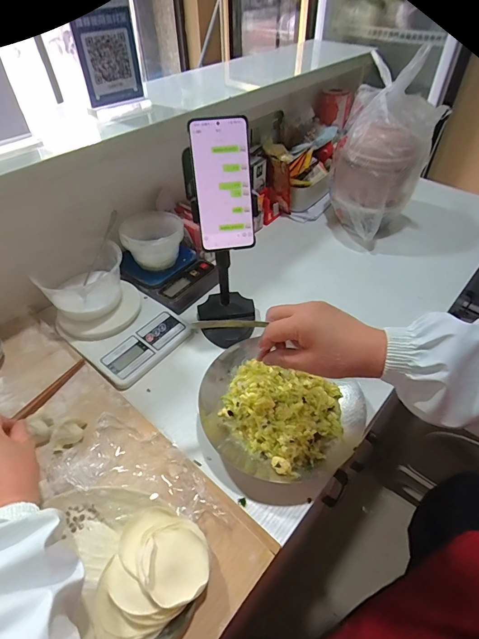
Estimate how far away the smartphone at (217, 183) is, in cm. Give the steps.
Edge pixels: (217, 117), (228, 250)
Physical size across the view ≈ 17.3 cm
Size in pixels = sqrt((228 - 217)^2 + (250 - 117)^2) = 133 px
Focal length ≈ 360 px
Distance from the camera = focal length * physical size / size in pixels = 360 * 17.3 / 133 = 46.8 cm
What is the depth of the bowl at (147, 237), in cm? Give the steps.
Edge pixels: (118, 236), (183, 236)
Physical size across the view ≈ 12.9 cm
Size in pixels = 183 - 118 = 65 px
Distance from the camera = focal length * physical size / size in pixels = 360 * 12.9 / 65 = 71.4 cm
